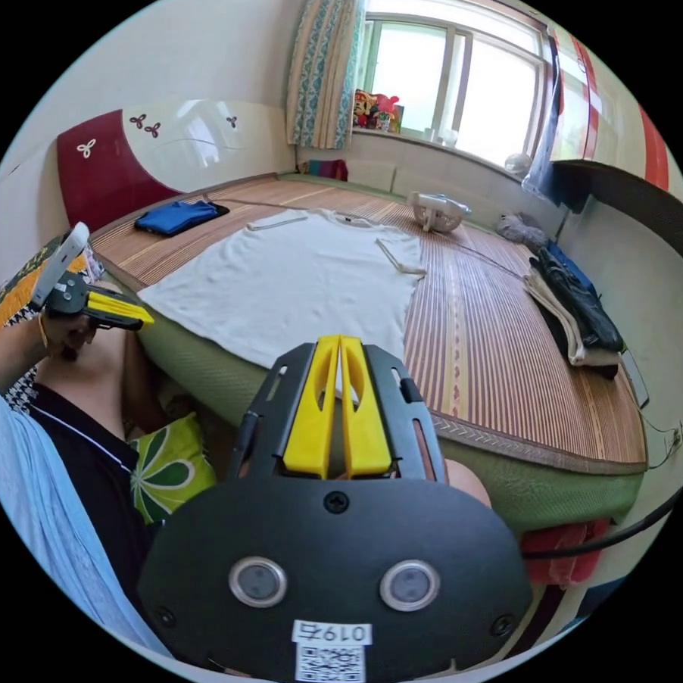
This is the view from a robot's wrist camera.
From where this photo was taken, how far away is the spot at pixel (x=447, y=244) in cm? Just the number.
107.3
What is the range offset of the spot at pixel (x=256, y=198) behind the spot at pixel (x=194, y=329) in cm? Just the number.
88.1
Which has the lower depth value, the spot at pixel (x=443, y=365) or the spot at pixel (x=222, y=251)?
spot at pixel (x=443, y=365)
